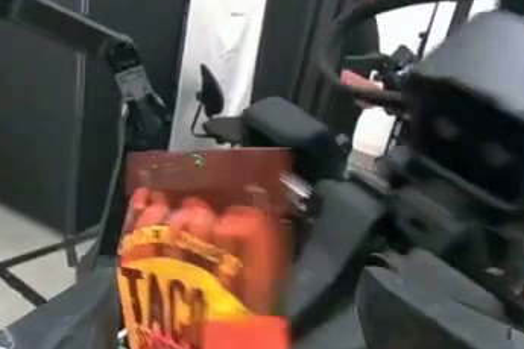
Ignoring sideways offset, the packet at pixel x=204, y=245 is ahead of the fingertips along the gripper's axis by 0.4 in.
